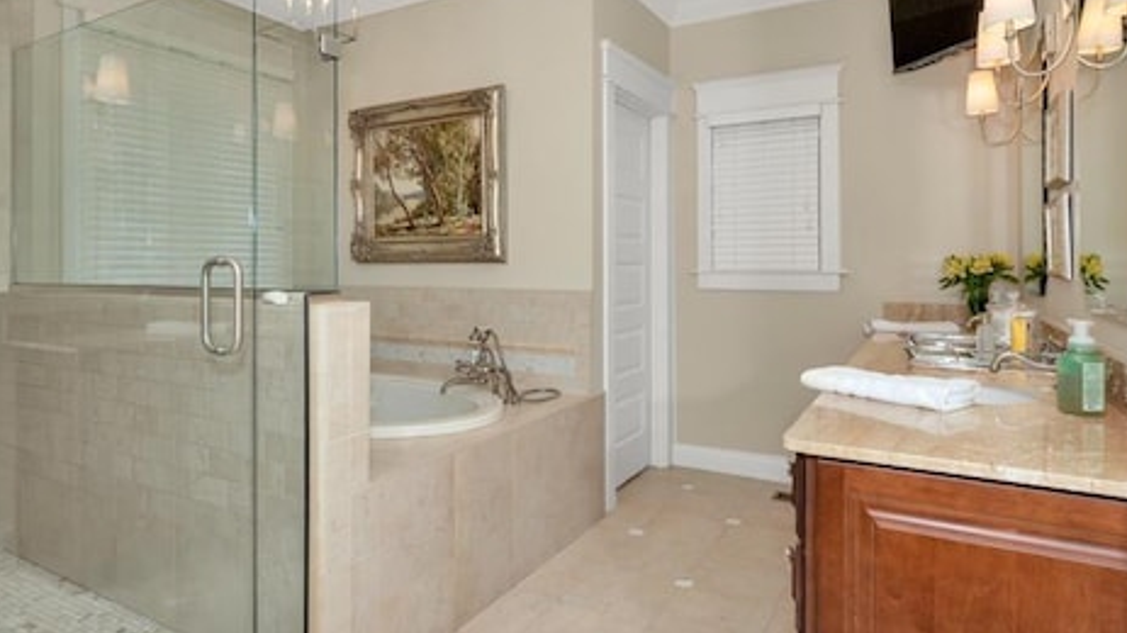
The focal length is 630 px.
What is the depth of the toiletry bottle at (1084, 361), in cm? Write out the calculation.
Edge pixels: (1083, 319), (1080, 416)
Physical span ≈ 20.3 cm
Span in the image = √((1083 − 1080)² + (416 − 319)²) = 97 px
Distance = focal length × physical span / span in the image = 630 × 20.3 / 97 = 131.8 cm
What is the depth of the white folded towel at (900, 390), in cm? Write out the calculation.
Edge pixels: (799, 378), (976, 397)
Physical span ≈ 39.1 cm
Span in the image = √((976 − 799)² + (397 − 378)²) = 178 px
Distance = focal length × physical span / span in the image = 630 × 39.1 / 178 = 138.4 cm
